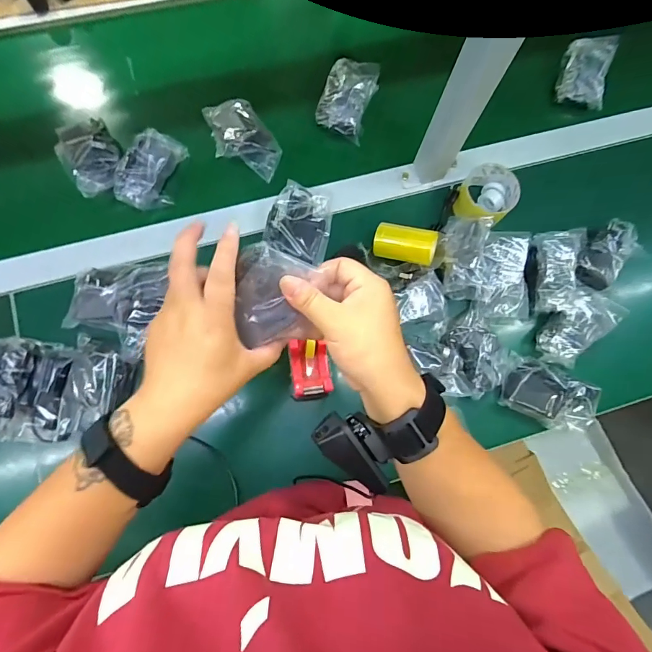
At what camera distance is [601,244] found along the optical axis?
62.5 centimetres

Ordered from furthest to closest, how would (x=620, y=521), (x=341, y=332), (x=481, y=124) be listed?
(x=620, y=521)
(x=481, y=124)
(x=341, y=332)

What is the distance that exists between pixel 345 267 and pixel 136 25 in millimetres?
695

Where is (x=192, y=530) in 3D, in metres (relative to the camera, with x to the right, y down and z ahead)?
(-0.086, 0.131, 0.262)

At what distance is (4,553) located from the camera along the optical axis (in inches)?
11.12

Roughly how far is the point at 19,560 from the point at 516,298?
0.61 metres

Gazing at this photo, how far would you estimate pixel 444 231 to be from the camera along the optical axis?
0.61 meters

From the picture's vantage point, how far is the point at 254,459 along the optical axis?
665mm

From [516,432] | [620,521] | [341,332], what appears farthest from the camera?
[620,521]

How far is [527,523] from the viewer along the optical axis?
307mm

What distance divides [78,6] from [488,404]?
36.28 inches

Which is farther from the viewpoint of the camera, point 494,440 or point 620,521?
point 620,521

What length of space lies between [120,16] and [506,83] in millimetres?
674

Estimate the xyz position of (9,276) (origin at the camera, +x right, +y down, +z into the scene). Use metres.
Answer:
(-0.465, -0.073, 0.601)

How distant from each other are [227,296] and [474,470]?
235 millimetres

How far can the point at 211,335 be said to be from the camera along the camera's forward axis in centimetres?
29.0

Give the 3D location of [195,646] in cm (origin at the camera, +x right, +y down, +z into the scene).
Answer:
(-6.2, 15.2, 19.4)

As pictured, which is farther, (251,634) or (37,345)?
(37,345)

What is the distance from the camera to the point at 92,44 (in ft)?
2.26

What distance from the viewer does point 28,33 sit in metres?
0.68

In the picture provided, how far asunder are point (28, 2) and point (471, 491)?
0.96 meters

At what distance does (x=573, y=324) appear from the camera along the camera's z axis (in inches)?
22.94

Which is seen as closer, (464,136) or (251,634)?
(251,634)
